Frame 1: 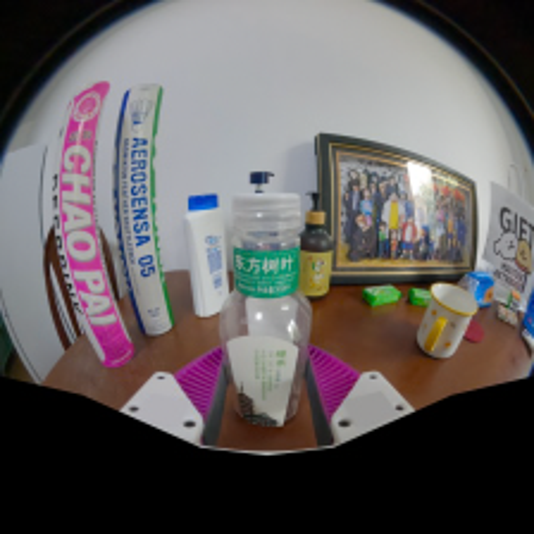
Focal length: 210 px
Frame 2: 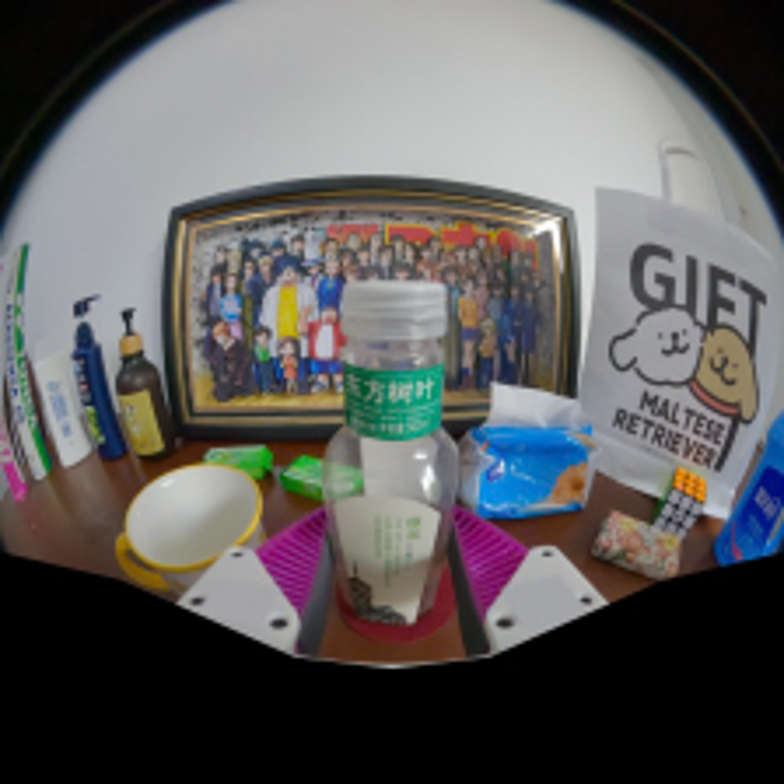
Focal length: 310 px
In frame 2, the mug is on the left.
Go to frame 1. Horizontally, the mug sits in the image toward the right.
